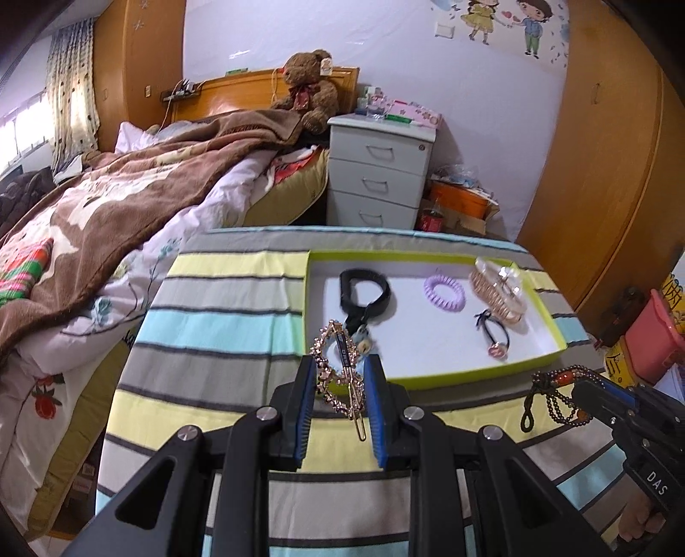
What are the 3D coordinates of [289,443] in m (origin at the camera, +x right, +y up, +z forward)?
(-0.015, -0.044, 0.069)

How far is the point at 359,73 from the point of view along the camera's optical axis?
3.334ft

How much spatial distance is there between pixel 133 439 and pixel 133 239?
1.401 feet

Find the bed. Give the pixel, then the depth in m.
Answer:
[129, 202], 0.532 m

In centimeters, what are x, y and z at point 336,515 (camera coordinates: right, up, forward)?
(-0.2, -15.0, 13.3)

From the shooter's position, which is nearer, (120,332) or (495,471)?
(495,471)

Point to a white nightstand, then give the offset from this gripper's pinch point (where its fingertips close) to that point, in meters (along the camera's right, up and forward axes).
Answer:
[379, 172], offset (0.156, 0.505, 0.791)

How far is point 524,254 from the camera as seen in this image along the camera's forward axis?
389 mm

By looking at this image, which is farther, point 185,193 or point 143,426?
point 185,193

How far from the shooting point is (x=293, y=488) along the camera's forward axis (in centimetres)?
14.5

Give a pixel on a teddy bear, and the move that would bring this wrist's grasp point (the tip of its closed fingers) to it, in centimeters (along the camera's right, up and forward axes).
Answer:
(306, 90), offset (-14.0, 93.0, 76.3)

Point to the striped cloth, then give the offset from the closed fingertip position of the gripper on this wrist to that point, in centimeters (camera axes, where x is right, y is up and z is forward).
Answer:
[223, 326], offset (-11.3, 0.4, 11.0)

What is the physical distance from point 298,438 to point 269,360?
155 millimetres

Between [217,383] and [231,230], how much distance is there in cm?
24.4

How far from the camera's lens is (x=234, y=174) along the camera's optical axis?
0.626 meters

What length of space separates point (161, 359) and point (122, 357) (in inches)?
13.13

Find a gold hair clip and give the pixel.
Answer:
(341, 371)

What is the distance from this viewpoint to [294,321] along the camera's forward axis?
0.251 meters

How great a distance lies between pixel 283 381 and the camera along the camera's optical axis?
0.206m

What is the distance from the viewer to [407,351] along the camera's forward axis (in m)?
0.233

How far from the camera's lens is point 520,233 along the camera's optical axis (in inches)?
47.22

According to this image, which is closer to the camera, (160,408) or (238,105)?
(160,408)
